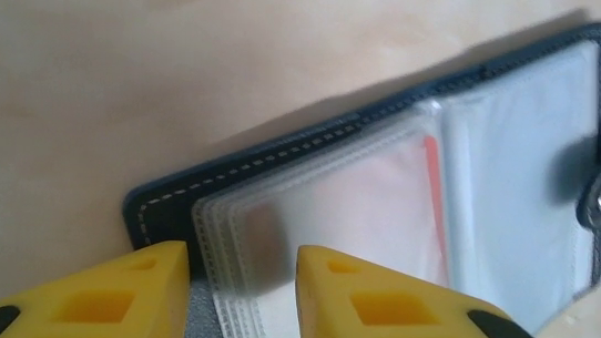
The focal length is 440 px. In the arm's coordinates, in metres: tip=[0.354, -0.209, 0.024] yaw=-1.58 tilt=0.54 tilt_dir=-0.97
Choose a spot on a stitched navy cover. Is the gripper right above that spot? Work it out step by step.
Stitched navy cover: at (164, 195)
Going straight down, the gripper lands at: (232, 252)
Gap right in the picture ~ -0.014 m
Gap up in the picture ~ 0.015 m
Picture right, in the arm's axes = (cos(yaw), sin(yaw)) = (cos(-1.58), sin(-1.58)) = (-0.009, -1.000)
Picture up, in the arm's axes = (-sin(yaw), cos(yaw)) = (1.000, -0.009)
Move = gap right * picture right + gap up * picture up = -0.014 * (-0.009, -1.000) + 0.015 * (1.000, -0.009) = (0.015, 0.014) m
Goal = tip + move = (0.354, -0.209) + (0.015, 0.014) = (0.369, -0.195) m
Distance to move = sqrt(0.015**2 + 0.014**2) = 0.021 m
Lined up (within 0.02 m)? 0.021 >= 0.02, so no
